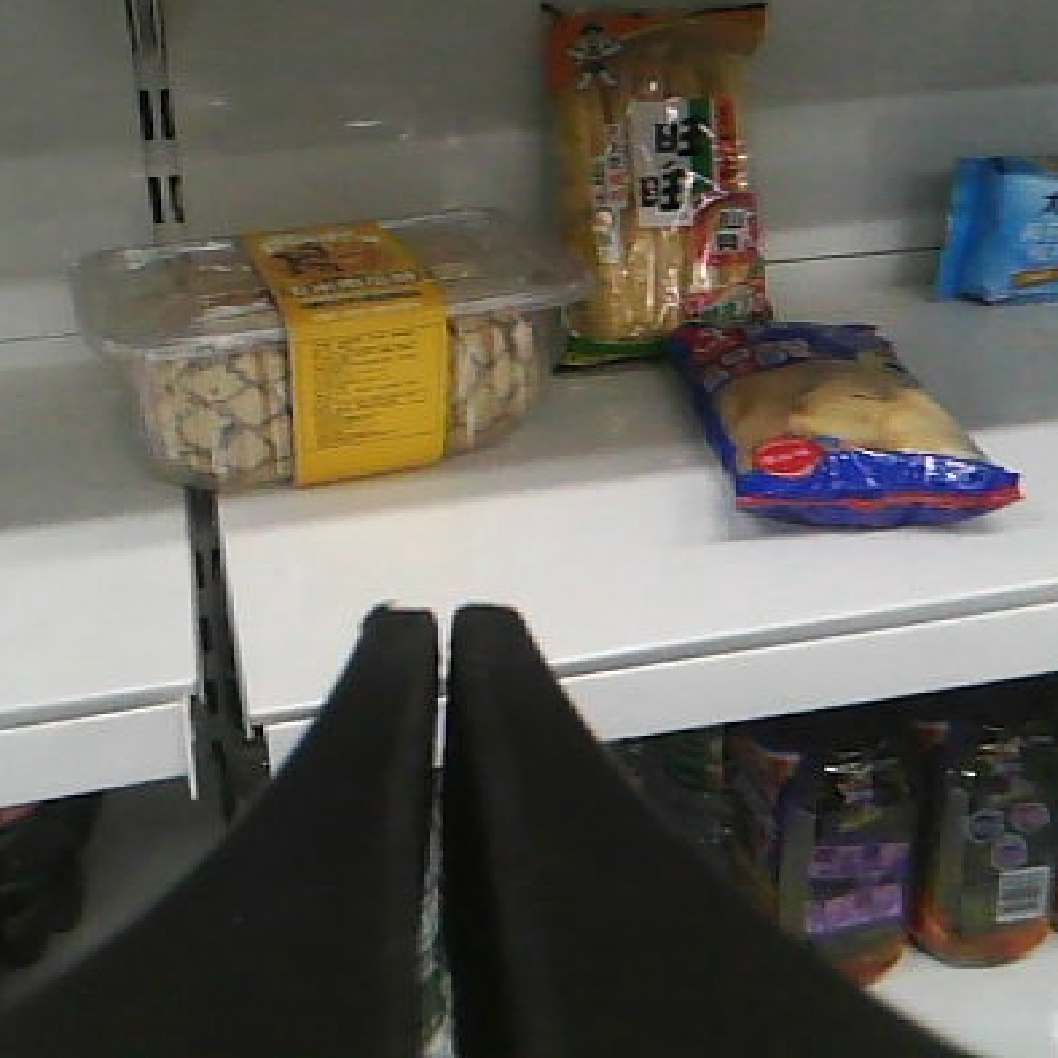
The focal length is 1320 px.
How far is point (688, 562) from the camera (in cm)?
56.8
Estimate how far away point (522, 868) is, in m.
0.076
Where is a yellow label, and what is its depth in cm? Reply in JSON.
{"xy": [358, 304], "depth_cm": 60.0}
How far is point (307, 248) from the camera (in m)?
0.674
